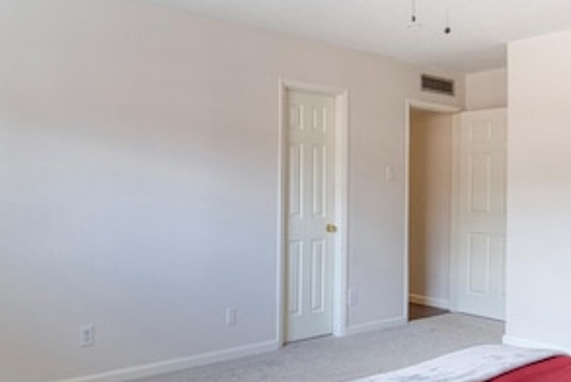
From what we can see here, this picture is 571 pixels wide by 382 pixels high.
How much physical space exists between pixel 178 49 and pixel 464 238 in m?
3.50

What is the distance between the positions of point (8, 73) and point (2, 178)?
598 mm

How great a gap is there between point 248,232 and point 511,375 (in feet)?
7.69

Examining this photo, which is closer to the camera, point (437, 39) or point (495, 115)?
point (437, 39)

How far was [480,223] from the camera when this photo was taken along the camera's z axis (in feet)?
18.6

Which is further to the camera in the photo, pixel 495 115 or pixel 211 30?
pixel 495 115

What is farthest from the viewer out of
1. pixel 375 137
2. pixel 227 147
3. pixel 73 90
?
pixel 375 137

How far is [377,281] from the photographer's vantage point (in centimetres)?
509

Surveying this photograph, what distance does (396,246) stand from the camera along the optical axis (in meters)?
5.25

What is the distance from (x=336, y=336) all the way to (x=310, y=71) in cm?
219

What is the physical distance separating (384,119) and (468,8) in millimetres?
1493

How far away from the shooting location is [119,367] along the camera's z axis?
11.8 ft

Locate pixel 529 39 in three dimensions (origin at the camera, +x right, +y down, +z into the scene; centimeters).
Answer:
(188, -117, 450)

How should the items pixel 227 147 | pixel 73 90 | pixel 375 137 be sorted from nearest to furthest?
1. pixel 73 90
2. pixel 227 147
3. pixel 375 137

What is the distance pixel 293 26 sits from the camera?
417 centimetres

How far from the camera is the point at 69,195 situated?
3407 millimetres

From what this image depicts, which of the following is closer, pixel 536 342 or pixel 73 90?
pixel 73 90

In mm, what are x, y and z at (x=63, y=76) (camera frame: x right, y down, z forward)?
(-1332, -682, 3376)

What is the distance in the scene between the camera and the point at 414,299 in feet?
20.9

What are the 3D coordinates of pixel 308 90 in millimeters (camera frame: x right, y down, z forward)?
(183, -813, 4644)

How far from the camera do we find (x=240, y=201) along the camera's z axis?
164 inches

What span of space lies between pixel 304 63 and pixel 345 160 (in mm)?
886

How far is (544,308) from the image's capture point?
14.5ft
